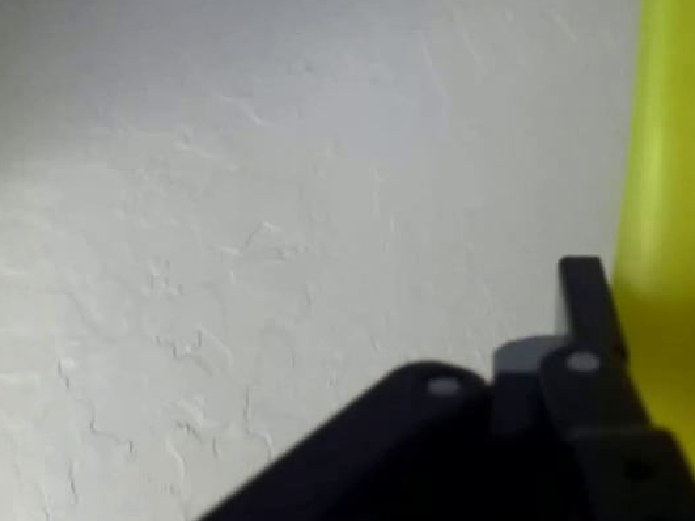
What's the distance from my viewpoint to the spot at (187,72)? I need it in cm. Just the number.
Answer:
44.9
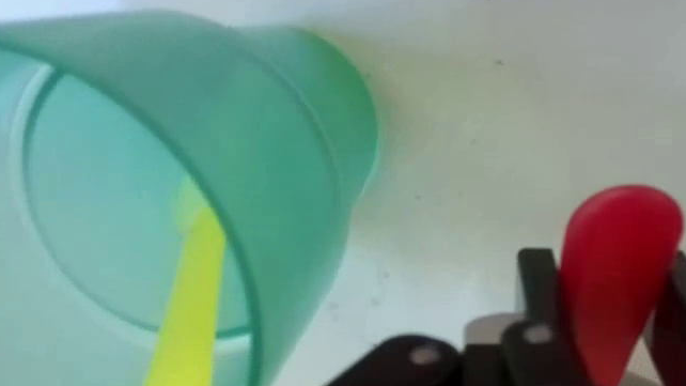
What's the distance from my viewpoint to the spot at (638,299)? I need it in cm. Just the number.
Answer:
15.2
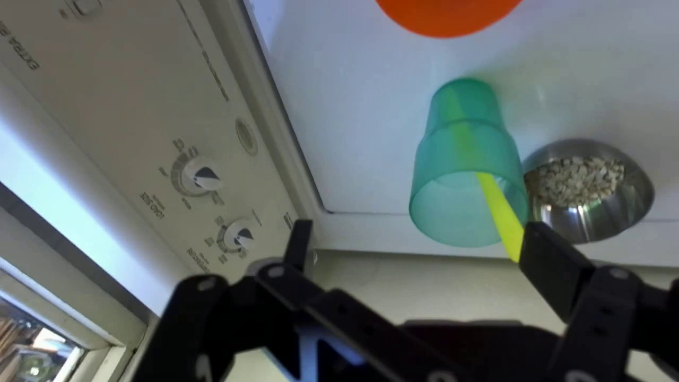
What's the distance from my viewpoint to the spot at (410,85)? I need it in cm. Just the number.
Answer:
38.1
